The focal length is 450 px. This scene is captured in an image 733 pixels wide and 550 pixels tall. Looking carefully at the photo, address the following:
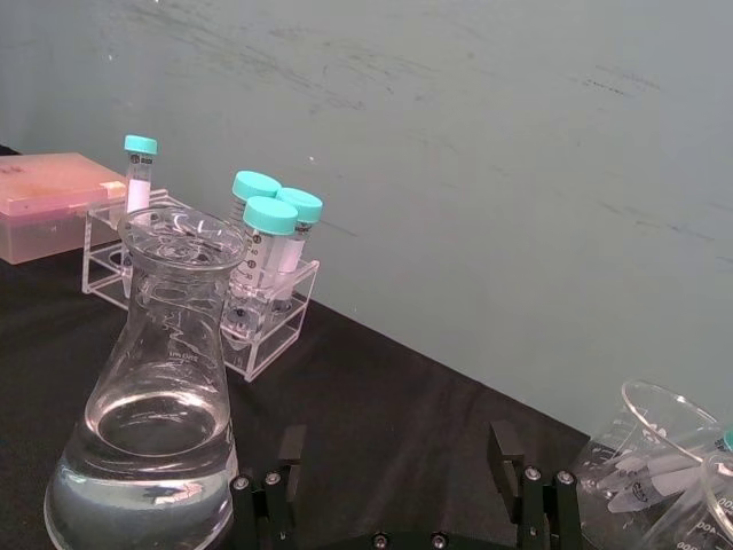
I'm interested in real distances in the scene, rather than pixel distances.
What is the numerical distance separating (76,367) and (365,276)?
484 millimetres

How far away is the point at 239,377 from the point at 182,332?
6.47 inches

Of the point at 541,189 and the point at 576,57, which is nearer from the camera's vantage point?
the point at 576,57

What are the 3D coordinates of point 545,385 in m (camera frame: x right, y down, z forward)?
(0.275, 0.168, 0.687)

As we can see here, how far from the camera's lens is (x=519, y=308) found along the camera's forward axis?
66.2 cm

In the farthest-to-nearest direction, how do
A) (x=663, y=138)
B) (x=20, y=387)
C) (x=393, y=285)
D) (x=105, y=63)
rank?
(x=105, y=63) > (x=393, y=285) > (x=663, y=138) > (x=20, y=387)

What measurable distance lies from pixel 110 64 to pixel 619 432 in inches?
35.15

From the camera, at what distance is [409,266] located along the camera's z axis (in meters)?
0.697

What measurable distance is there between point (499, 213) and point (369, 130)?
0.723 ft

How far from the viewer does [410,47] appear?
595 mm

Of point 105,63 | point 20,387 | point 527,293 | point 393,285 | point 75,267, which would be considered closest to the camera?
point 20,387

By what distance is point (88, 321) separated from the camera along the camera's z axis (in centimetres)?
32.2

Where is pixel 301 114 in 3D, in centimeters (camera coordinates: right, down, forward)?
(-9.6, -24.3, 67.5)

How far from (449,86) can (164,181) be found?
522mm

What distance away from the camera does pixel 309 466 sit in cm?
28.1

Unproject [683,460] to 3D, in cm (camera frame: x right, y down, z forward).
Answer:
(18.2, 10.6, 25.7)

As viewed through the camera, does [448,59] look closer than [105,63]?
Yes

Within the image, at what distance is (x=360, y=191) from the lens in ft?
2.245

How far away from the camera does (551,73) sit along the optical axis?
55.1cm

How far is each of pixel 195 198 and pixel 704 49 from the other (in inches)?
29.39

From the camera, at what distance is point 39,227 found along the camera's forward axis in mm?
346

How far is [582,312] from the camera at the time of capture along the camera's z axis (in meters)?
0.633

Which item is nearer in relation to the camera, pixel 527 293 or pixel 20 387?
pixel 20 387
